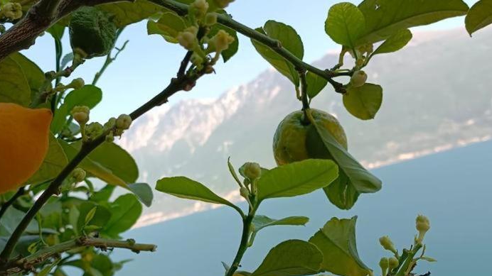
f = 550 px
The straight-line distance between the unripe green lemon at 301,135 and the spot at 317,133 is 1.7 cm.
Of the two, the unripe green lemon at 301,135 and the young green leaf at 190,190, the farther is the unripe green lemon.
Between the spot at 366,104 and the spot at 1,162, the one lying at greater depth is the spot at 366,104.
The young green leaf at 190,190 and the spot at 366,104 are 20.8 cm apart.
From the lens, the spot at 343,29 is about 46.2 cm away.
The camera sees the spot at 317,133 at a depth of 46.1 cm.
